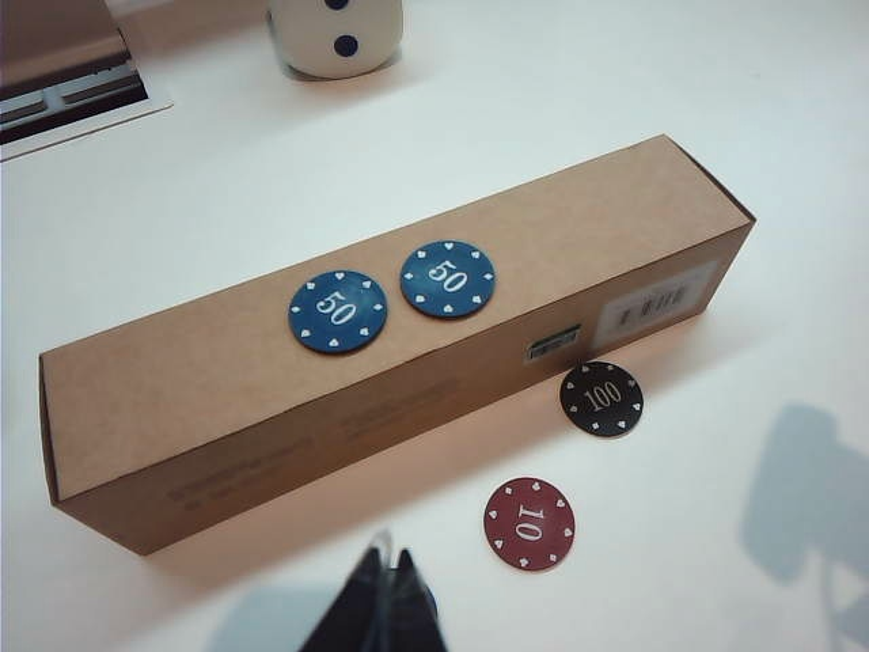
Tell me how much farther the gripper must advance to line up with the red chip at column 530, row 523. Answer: 0.126 m forward.
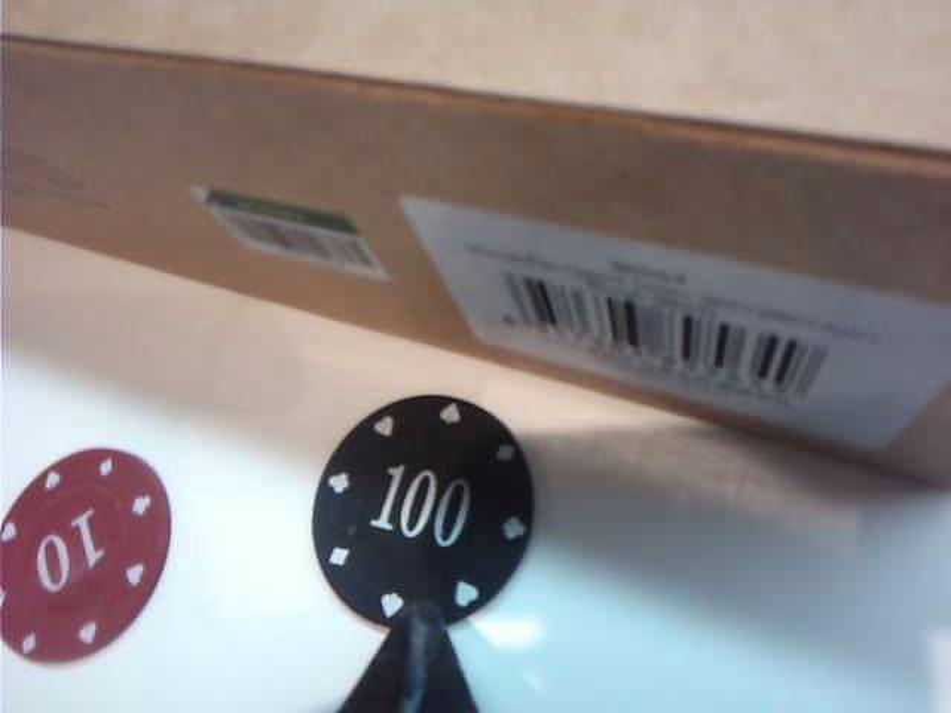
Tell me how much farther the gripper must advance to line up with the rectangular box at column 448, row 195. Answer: 0.009 m forward.
